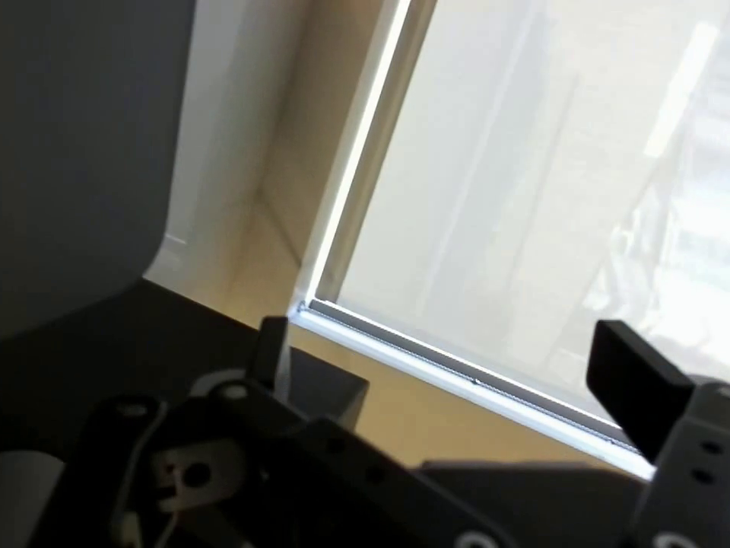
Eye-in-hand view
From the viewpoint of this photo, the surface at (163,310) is 0.373 m away.
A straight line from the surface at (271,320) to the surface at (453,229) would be 0.734 m long.
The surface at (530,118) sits 0.797 m from the camera.
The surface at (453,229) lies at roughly 0.861 m from the camera.
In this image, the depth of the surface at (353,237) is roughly 0.892 m.
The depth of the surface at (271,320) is 0.149 m.
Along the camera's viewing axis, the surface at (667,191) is 0.776 m out.
